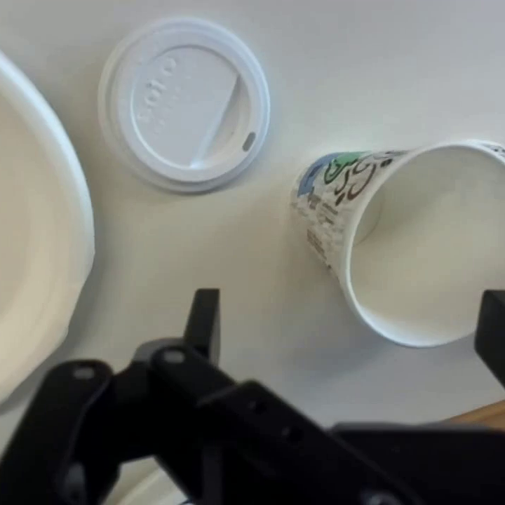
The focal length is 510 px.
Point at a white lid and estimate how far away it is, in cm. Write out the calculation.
Location: (184, 95)
Endpoints: (122, 40), (247, 165)
Size in pixels = √((247 - 122)² + (165 - 40)²) = 177 px
Actual size ≈ 8.9 cm
Depth = focal length × actual size / size in pixels = 510 × 8.9 / 177 = 25.6 cm
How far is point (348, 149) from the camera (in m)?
0.31
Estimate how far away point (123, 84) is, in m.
0.25
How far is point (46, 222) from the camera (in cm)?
27.0
